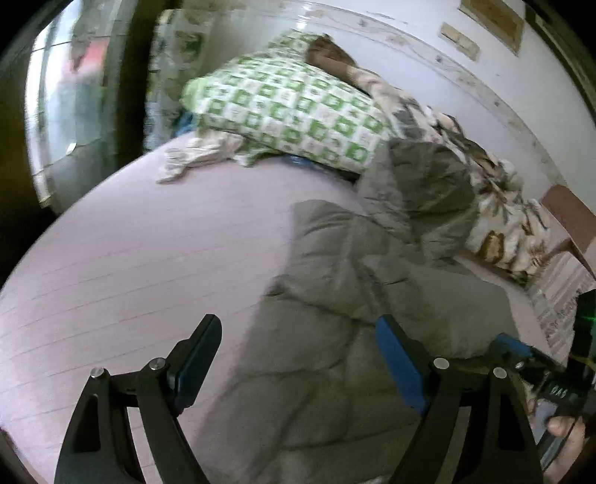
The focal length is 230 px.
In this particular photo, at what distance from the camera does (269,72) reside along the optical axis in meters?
0.408

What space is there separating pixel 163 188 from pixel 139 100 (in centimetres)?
58.0

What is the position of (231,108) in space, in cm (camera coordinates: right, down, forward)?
(-14.4, -32.5, 41.4)

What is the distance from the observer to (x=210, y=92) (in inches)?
15.92

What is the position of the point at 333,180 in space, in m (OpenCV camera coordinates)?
(0.093, -0.189, 0.549)

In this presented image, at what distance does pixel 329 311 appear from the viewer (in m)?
0.229

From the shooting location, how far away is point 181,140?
506mm

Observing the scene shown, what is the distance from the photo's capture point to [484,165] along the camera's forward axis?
518 mm

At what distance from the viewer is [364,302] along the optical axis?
237mm

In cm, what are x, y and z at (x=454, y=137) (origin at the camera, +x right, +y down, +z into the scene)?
(51.2, -38.3, 53.9)

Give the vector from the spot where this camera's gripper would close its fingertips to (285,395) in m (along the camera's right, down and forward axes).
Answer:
(-0.009, 0.074, 0.024)

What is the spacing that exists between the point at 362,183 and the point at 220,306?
0.343 metres

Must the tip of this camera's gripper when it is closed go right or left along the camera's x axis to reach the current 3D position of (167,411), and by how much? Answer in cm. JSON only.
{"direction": "left", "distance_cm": 3.8}

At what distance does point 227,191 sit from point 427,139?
1.686ft

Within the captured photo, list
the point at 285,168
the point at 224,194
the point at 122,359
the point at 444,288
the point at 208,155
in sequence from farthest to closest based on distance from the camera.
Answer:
the point at 285,168 → the point at 208,155 → the point at 224,194 → the point at 444,288 → the point at 122,359

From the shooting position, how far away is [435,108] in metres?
0.578

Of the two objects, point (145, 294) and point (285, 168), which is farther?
point (285, 168)

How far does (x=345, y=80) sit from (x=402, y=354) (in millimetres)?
605

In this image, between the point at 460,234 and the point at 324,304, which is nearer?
the point at 324,304

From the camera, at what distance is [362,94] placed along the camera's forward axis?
431mm

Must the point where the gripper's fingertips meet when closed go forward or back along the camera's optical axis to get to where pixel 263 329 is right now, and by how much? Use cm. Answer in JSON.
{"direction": "forward", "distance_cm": 6.9}

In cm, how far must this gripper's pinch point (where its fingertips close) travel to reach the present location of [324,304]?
10.4

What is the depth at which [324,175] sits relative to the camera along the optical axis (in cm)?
54.5

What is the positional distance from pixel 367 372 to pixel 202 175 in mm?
425

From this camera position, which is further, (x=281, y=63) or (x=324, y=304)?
(x=281, y=63)

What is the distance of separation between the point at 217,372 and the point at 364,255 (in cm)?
21.5

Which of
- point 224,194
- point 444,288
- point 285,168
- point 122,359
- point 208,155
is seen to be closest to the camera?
point 122,359
